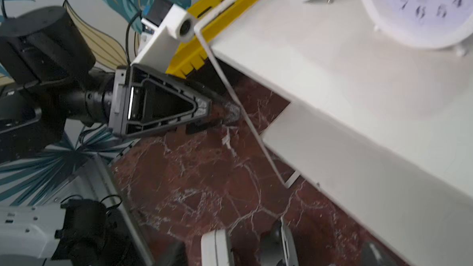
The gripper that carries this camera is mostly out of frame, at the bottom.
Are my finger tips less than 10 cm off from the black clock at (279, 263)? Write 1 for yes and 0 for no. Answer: 0
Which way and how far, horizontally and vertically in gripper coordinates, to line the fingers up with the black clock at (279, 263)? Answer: 1.0 cm to the right / 25.9 cm down
